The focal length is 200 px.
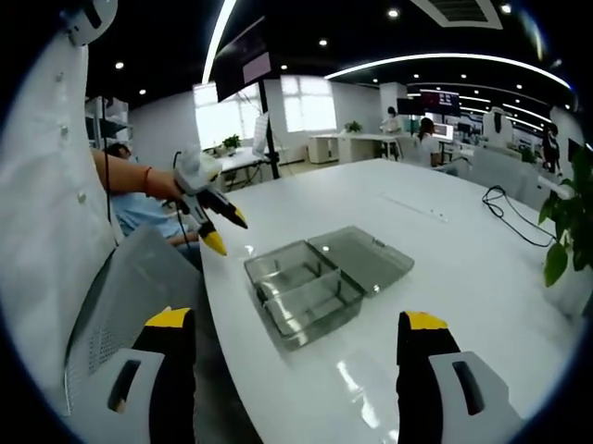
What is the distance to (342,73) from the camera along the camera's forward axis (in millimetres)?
4242

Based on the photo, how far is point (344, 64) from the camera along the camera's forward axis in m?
3.832

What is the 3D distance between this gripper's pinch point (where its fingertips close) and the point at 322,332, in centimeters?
11.8

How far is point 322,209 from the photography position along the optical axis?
569 mm

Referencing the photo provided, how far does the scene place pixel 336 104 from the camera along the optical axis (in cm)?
504.3

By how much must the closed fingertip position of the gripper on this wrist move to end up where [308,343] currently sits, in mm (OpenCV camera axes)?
(10, 85, 89)

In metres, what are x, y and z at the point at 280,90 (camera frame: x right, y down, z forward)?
(-0.453, -3.685, 4.348)

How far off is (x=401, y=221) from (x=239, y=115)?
5.011 meters

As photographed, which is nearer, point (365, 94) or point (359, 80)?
point (359, 80)

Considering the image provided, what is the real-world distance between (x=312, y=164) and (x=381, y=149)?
1.799m

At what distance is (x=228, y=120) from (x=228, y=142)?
66.59 inches

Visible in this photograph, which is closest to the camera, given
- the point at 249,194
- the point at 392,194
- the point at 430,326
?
the point at 430,326

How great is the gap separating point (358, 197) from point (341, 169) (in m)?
0.430

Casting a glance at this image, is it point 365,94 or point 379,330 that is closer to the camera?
point 379,330

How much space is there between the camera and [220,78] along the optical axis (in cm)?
93.7

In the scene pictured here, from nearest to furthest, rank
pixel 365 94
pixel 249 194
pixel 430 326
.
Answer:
pixel 430 326 → pixel 249 194 → pixel 365 94

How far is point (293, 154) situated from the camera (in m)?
5.188

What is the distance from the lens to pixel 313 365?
0.615ft

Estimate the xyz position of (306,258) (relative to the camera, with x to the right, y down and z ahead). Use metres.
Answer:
(0.017, 0.059, 0.358)

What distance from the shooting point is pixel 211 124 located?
4.043m

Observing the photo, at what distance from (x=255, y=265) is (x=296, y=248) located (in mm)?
77

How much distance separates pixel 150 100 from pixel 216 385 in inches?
222.38

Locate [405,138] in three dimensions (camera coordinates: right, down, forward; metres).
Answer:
(1.195, -0.978, 1.770)

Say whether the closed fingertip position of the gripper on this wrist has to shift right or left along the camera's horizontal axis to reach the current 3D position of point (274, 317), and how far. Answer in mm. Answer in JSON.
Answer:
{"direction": "left", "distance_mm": 30}

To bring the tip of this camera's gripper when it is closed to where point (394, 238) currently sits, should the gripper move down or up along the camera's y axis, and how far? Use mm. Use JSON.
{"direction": "up", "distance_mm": 36}

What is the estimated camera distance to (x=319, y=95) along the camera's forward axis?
15.623 ft

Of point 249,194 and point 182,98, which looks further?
point 182,98
